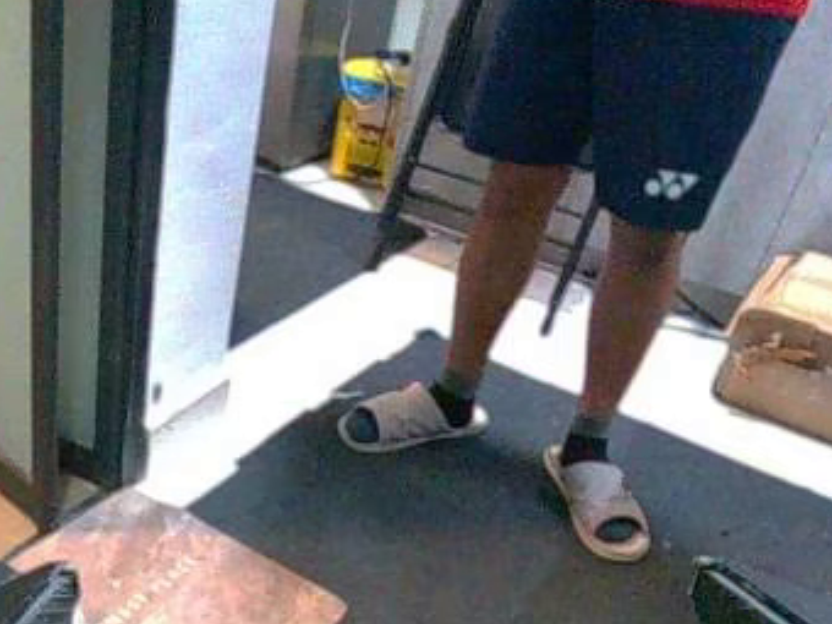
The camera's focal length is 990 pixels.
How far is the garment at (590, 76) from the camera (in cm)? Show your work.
Physical size ≈ 29.7 cm
Edges: (493, 41), (746, 134)
Apparent size = √((746 − 493)² + (134 − 41)²) = 270 px
Depth = focal length × physical size / apparent size = 990 × 29.7 / 270 = 108.9 cm
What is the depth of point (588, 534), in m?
1.253
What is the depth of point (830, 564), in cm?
130.4
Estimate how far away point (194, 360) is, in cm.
122.7
